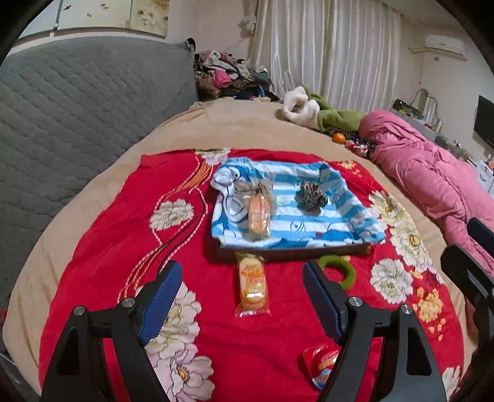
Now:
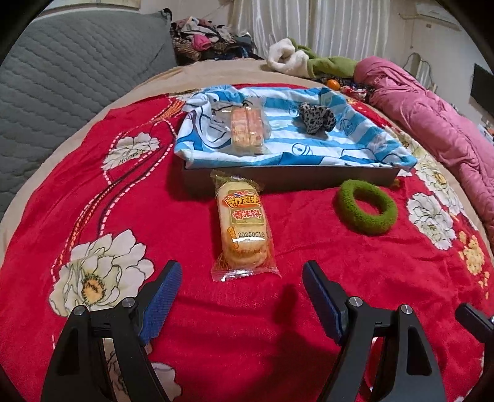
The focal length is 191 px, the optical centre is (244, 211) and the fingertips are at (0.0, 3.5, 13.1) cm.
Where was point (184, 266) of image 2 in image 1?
[219, 307]
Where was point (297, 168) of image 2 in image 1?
[289, 250]
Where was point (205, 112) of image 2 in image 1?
[230, 193]
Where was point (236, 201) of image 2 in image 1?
[249, 272]
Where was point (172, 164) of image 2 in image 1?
[206, 234]
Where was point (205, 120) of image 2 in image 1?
[229, 199]
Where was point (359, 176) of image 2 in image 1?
[335, 251]
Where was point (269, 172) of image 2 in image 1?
[271, 252]
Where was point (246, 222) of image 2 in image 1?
[254, 286]
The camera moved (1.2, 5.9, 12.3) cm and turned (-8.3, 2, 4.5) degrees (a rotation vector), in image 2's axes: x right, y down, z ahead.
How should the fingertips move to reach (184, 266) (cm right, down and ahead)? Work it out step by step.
Match in image 1: (219, 307)
Lens distortion: large, but it mostly cancels out here
With the camera's turn undone = (219, 307) rotated by (8.3, -2, -4.5) degrees = (220, 277)
Shift in x = 220 - 184 = 36 px
Pixels from centre = 220 - 244 = -24 px
Depth = (focal length · move right - pixels from centre · move ahead) / shift = (191 · 1.2 - (-24) · 12.3) / 36 = (229.2 - (-295.2)) / 36 = 524.4 / 36 = 14.6 cm
Right of the camera ≈ -4.9 cm
Down from the camera ≈ 4.4 cm
Offset = (right, down, depth) - fingertips = (-4.9, 4.4, 14.6) - (0.0, 3.5, 13.1) = (-4.9, 0.9, 1.5) cm
If I closed now, would that point be between the fingertips? maybe
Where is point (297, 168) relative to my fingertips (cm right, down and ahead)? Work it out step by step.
Match in image 1: (289, 250)
Lens distortion: too large to triangulate
Depth by eye ≈ 19.1 cm
Right of the camera ≈ 5.6 cm
Down from the camera ≈ -4.6 cm
Offset = (right, down, depth) - fingertips = (5.6, -4.6, 19.1) - (0.0, 3.5, 13.1) = (5.6, -8.1, 6.0) cm
If I closed now, would that point be between the fingertips? no
